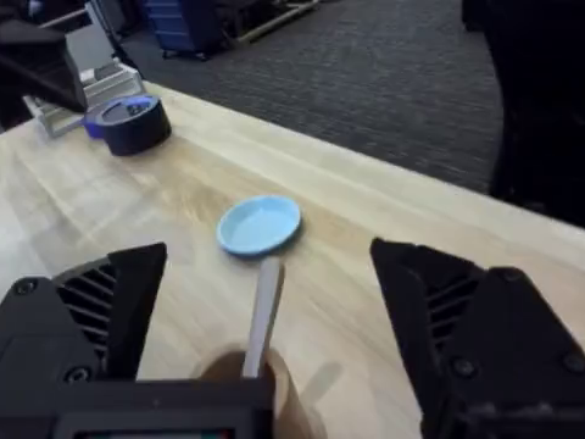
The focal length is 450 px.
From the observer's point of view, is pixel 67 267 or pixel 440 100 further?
pixel 440 100

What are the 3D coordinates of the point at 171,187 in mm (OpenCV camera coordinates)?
(-142, -38, 514)

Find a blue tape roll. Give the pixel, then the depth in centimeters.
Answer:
[129, 124], 57.8 centimeters

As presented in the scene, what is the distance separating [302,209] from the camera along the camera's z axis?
42.8cm

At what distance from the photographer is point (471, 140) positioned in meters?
2.05

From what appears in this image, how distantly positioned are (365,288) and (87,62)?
2.399 feet

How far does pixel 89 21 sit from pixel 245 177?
0.54m

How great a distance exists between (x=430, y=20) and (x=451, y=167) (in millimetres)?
1997

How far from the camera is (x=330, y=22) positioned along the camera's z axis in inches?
155.20

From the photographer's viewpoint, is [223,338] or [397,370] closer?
[397,370]

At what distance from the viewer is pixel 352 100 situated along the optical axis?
2621 mm

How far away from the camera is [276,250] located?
0.39 m

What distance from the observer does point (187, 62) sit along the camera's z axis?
3966 millimetres

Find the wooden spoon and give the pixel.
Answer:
[265,318]

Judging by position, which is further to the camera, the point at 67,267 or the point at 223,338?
the point at 67,267

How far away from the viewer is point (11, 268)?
453 millimetres

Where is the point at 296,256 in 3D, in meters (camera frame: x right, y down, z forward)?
(0.003, 0.031, 0.379)

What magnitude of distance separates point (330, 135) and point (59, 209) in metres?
1.94

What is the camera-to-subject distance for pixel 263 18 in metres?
4.28
